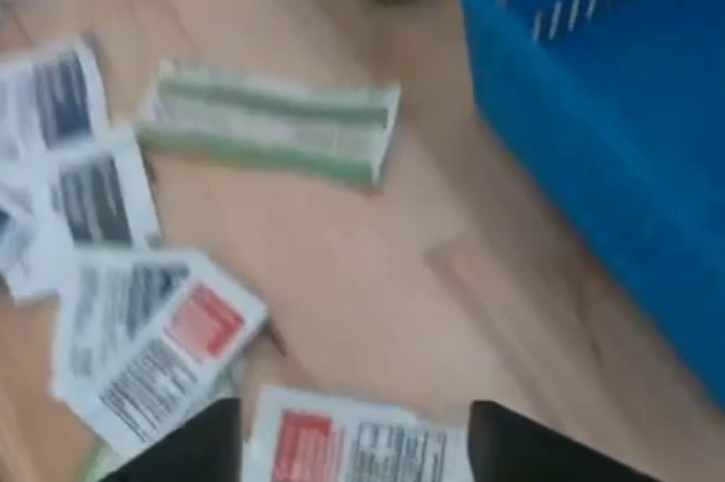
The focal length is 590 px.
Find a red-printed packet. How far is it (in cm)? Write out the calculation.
Position in the image: (159, 376)
Endpoints: (104, 440), (236, 280)
Span in the image = sqrt((236 - 104)^2 + (440 - 280)^2) = 207 px
Physical span: about 6.3 cm
Distance from the camera = focal length * physical span / span in the image = 590 * 6.3 / 207 = 18.0 cm
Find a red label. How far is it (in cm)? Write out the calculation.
Position in the image: (205, 326)
Endpoints: (185, 348), (224, 301)
Span in the image = sqrt((224 - 185)^2 + (348 - 301)^2) = 61 px
Physical span: about 1.9 cm
Distance from the camera = focal length * physical span / span in the image = 590 * 1.9 / 61 = 18.4 cm
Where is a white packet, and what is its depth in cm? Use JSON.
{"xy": [346, 457], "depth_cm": 16.6}
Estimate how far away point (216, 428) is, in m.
0.09
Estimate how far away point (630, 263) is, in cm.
15.2
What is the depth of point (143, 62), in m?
0.21
